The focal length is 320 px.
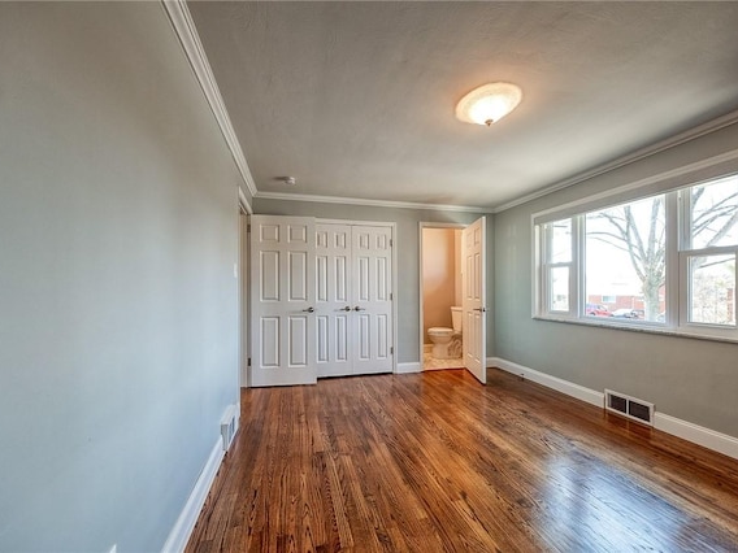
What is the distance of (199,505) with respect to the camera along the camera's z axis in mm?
1655

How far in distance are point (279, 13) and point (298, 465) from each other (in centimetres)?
248

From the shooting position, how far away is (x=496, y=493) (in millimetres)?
1818

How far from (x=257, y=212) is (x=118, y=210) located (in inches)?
123

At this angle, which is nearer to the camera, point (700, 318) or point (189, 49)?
point (189, 49)

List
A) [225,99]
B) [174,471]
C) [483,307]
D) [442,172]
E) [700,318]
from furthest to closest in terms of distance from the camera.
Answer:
[483,307], [442,172], [700,318], [225,99], [174,471]

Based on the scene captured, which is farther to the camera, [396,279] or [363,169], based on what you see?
[396,279]

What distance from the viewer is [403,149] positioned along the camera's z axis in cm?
274

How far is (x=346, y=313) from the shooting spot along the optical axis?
4204 mm

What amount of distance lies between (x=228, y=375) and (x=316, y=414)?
0.93 m

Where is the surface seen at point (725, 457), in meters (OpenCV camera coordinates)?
(2.40, 1.22, 2.20)

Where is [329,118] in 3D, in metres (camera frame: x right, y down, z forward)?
(-0.28, -1.09, 2.22)

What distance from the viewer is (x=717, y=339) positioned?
2279mm

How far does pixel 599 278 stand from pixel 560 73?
2289mm

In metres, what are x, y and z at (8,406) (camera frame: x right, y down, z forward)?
(-0.65, 0.23, 0.57)

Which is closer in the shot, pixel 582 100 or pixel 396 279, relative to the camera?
pixel 582 100

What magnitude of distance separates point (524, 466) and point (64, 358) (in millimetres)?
2423

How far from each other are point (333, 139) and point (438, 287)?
445 cm

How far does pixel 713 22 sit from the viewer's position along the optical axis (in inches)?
56.4

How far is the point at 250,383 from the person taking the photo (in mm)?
3696

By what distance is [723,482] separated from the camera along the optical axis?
1.93m

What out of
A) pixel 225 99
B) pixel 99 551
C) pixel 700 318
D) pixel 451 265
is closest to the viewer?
pixel 99 551

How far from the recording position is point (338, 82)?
183 cm
